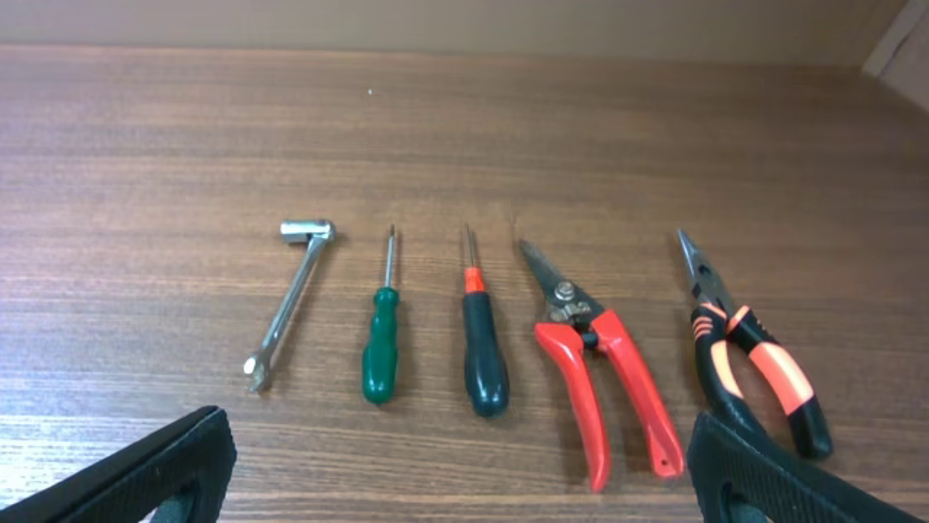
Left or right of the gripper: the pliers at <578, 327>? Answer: Right.
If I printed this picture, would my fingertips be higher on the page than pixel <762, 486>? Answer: Yes.
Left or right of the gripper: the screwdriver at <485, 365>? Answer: Right.
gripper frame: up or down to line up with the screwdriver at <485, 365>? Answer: Down.
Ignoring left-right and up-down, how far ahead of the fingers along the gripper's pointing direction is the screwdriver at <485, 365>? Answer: 12.7 centimeters.
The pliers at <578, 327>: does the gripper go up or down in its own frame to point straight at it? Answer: Down.
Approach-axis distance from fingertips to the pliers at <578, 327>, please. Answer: 16.3 centimeters.
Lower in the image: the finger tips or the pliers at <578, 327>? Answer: The finger tips.
